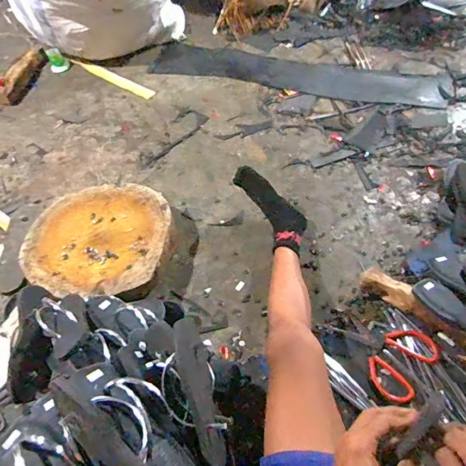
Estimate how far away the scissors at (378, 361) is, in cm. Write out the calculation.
Opposite edges: (338, 391), (435, 343)
Physical size across the line of sight: about 22.4 cm
Size in the image = sqrt((435 - 338)^2 + (391 - 343)^2) = 108 px
Focal length: about 380 px
Depth = focal length * physical size / size in the image = 380 * 22.4 / 108 = 78.8 cm
